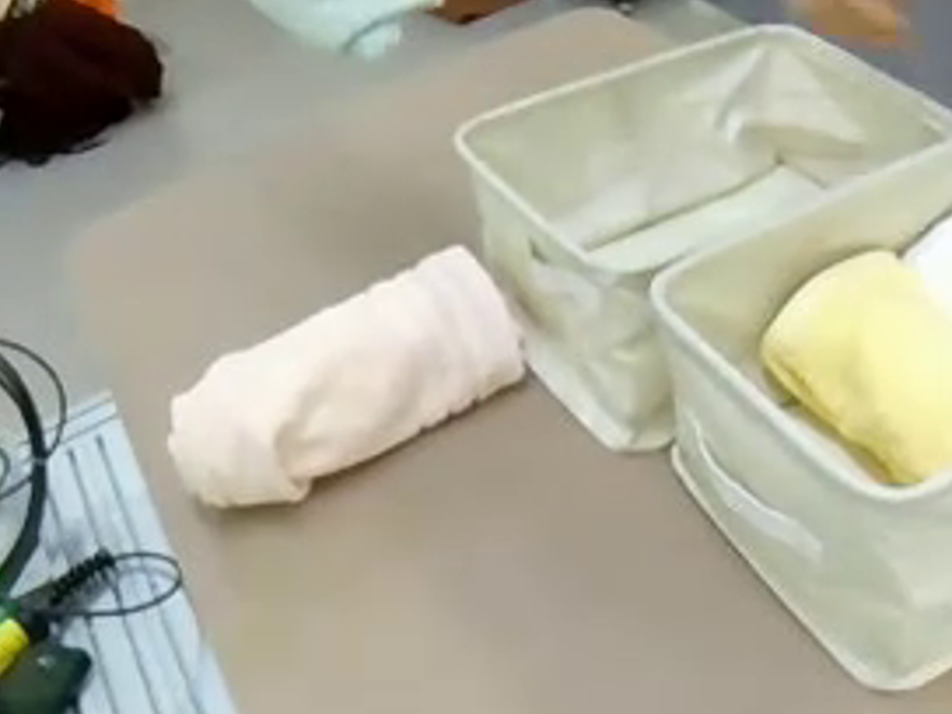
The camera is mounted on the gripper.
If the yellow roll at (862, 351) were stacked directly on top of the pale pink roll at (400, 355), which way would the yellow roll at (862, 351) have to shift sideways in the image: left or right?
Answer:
left
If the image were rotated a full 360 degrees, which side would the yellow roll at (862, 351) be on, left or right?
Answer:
right
